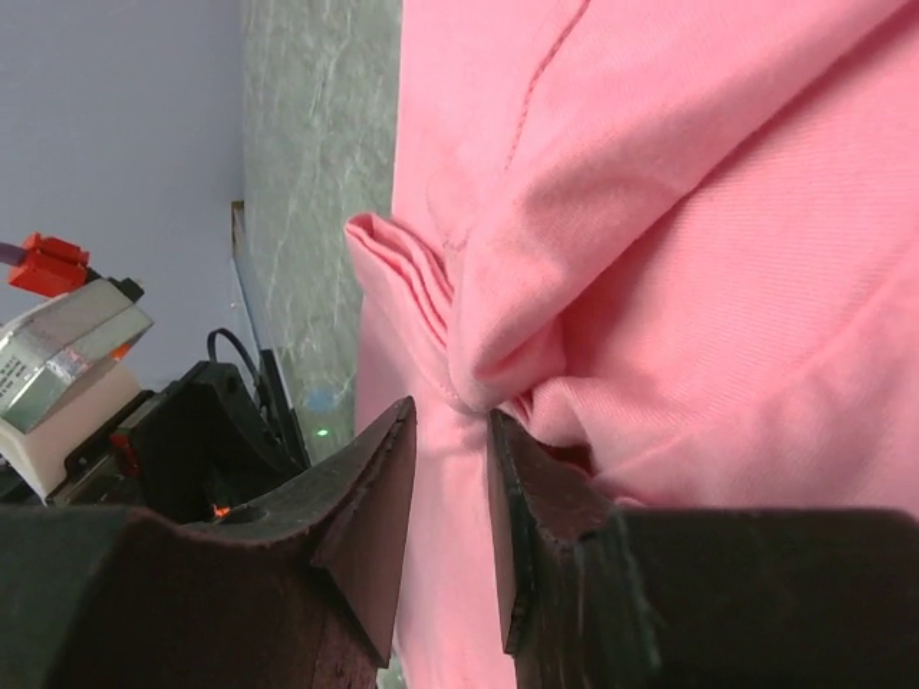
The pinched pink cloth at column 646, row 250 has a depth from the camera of 100 millimeters.
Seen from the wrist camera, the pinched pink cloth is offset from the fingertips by 37 millimeters right.
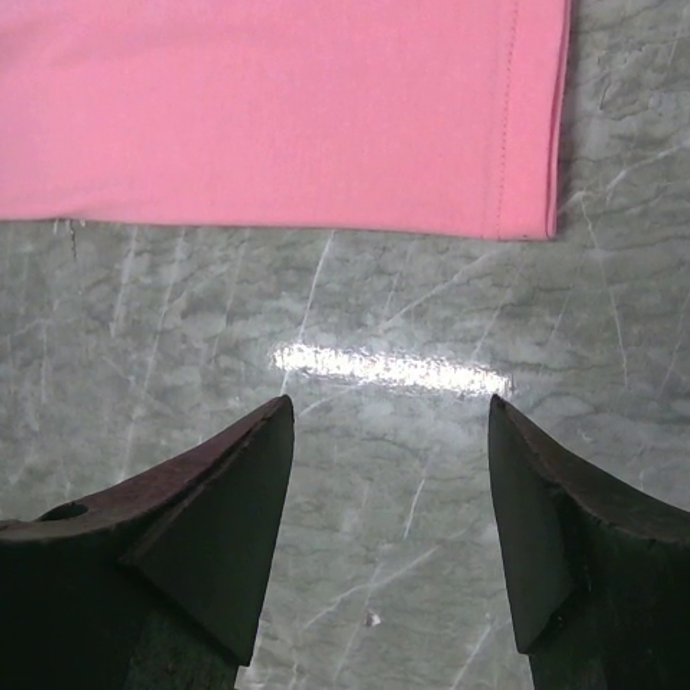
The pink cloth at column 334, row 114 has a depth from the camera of 220 millimeters.
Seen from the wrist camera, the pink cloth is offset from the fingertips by 25 millimeters left.
